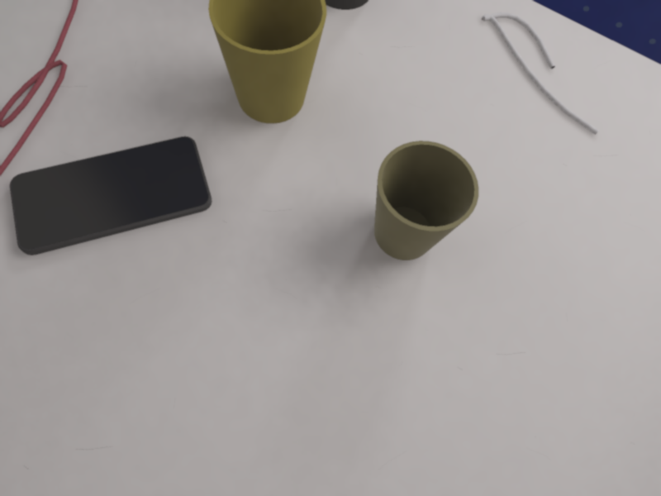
### How far does the phone at x=107, y=194 lie from the point of view of this shot?
a) 40 centimeters b) 70 centimeters
a) 40 centimeters

### Distance of the cup at x=268, y=73 from the lens?
a) 38 centimeters b) 379 centimeters c) 81 centimeters d) 175 centimeters
a) 38 centimeters

### i need the depth for point x=449, y=190
a) 78 centimeters b) 163 centimeters c) 38 centimeters d) 337 centimeters
c) 38 centimeters

### Which one's further back, point x=6, y=105 or point x=29, y=482?
a) point x=6, y=105 b) point x=29, y=482
a) point x=6, y=105

### i need the depth for point x=287, y=40
a) 31 centimeters b) 62 centimeters c) 43 centimeters d) 88 centimeters
c) 43 centimeters

